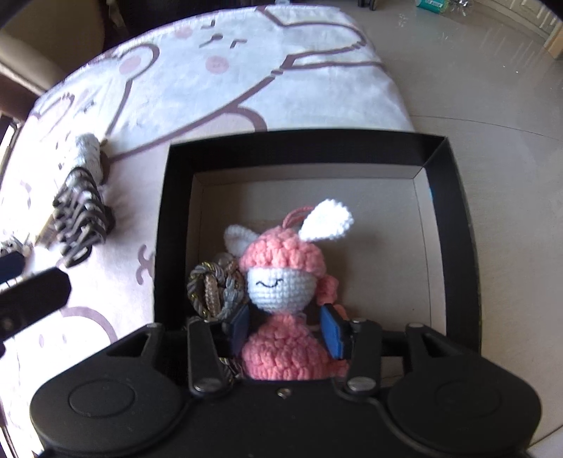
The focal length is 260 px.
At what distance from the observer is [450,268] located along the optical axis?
16.1cm

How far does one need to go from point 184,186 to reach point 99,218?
9.2cm

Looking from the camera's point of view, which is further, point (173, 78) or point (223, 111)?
point (173, 78)

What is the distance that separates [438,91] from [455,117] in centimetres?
8.1

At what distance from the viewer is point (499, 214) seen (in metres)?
0.38

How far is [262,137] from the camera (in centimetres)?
16.4

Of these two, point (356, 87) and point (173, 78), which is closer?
point (356, 87)

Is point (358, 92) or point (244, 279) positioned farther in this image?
point (358, 92)

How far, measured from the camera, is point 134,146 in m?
0.25

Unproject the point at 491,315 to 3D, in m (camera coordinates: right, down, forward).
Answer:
(0.363, 0.128, 0.345)

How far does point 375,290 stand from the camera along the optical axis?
195 millimetres

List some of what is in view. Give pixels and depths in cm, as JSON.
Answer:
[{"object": "pink crochet doll", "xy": [282, 292], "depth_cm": 13.2}, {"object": "black cardboard box", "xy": [457, 211], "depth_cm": 15.0}]

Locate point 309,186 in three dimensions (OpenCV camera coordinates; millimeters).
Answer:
(19, -48, 216)

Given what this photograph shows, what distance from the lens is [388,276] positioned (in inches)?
7.75

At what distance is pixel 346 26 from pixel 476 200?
378 mm

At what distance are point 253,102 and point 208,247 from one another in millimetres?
160

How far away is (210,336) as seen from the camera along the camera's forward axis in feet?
0.26

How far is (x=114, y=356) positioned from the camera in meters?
0.06
